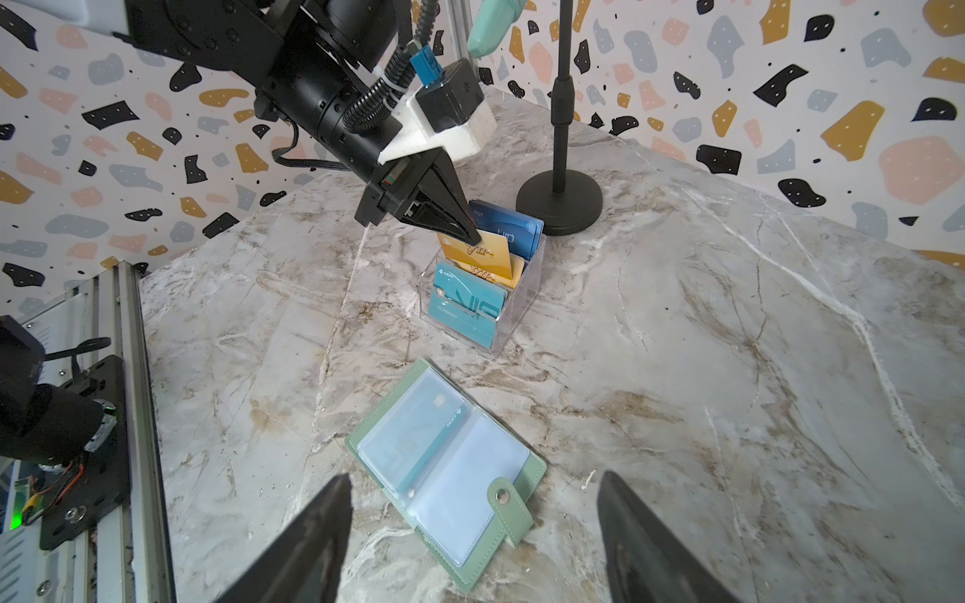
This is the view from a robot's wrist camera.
Determine whether the golden yellow credit card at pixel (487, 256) is down or up from the mint-green card holder at pixel (507, 493) in the image.
Up.
Quick one: left or right to line the gripper up with the golden yellow credit card?
Right.
is the mint-green card holder at pixel (507, 493) on the left or right of the robot's hand in this shot?
Right.
i'm wondering: would 4.2 inches forward take the fingertips past the golden yellow credit card? (yes/no)
No.
